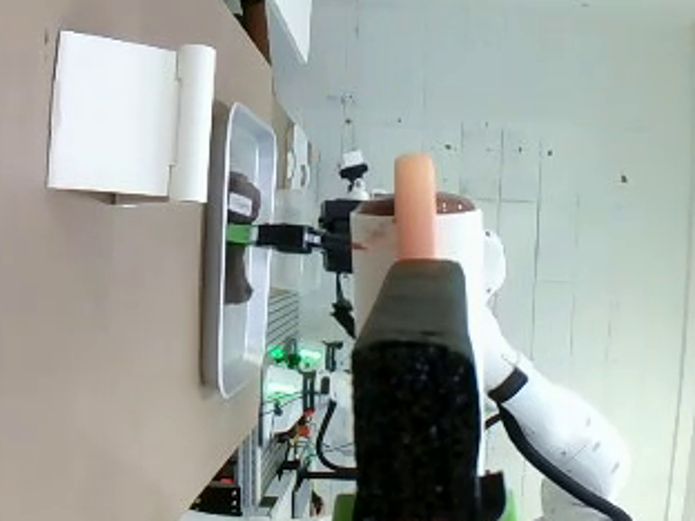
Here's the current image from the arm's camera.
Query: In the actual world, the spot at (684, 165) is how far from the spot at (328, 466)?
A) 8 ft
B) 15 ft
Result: A
